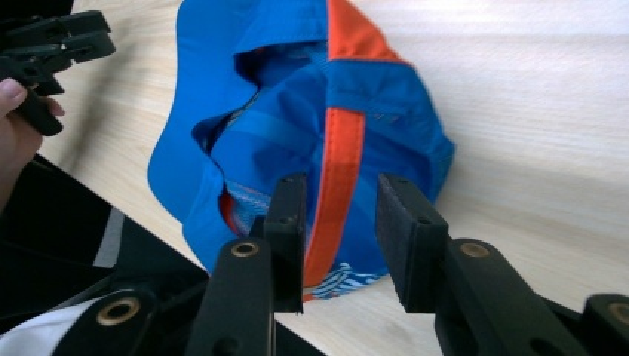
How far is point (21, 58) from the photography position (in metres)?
0.28

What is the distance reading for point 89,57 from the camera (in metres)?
0.32

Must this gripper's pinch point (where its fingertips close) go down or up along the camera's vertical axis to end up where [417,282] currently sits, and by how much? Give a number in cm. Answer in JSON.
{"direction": "down", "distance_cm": 1.8}

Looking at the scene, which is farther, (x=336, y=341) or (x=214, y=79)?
(x=214, y=79)

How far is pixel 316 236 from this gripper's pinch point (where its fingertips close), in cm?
2.9

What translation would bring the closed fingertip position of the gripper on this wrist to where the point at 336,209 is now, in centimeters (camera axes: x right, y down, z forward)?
(0.0, 0.6, 1.8)

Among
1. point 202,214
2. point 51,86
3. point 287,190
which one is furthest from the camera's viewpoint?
point 51,86

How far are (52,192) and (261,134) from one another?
1.35 metres

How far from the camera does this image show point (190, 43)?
27.0 cm

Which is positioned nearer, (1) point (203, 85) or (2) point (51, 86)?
(1) point (203, 85)

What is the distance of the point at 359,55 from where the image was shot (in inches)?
5.10

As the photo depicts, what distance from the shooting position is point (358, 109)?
127 millimetres

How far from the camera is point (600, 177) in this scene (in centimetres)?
13.2

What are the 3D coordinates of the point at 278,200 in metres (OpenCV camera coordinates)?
(-0.010, 0.006, 0.086)

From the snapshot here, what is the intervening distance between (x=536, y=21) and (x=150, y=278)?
0.42 metres

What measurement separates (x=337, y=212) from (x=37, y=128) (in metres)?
0.38

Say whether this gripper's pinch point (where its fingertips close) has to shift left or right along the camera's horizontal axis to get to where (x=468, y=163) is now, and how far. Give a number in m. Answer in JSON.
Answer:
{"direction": "right", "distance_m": 0.068}

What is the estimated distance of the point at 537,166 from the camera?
0.472ft

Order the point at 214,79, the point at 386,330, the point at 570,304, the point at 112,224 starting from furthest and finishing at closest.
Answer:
the point at 112,224
the point at 214,79
the point at 386,330
the point at 570,304

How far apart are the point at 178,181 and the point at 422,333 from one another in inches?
8.56

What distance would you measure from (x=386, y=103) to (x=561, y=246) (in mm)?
96

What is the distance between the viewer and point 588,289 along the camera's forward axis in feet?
0.42

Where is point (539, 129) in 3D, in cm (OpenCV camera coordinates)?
(10.2, -2.2, 14.5)

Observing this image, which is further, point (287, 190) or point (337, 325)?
point (337, 325)

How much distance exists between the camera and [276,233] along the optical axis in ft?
0.24

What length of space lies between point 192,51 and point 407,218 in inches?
10.27

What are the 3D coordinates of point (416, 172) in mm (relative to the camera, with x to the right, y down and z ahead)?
(50, -2, 157)
